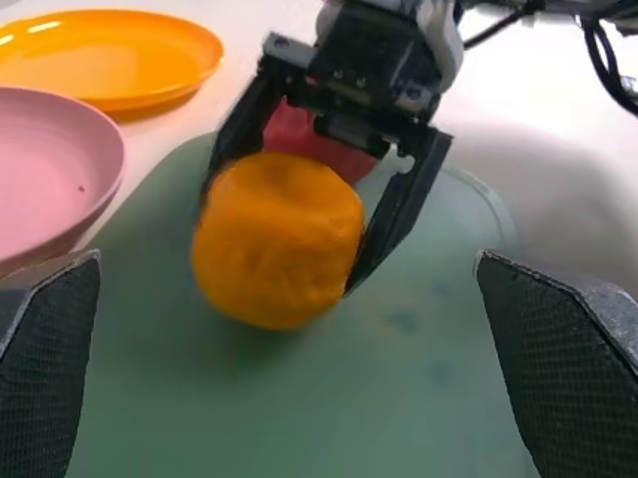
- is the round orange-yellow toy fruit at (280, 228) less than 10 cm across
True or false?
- True
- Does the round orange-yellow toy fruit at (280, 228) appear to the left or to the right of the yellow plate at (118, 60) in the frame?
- Right
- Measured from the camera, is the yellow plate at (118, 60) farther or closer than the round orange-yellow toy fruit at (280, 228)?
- Farther
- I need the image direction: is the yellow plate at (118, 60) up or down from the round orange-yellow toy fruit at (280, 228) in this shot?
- Up
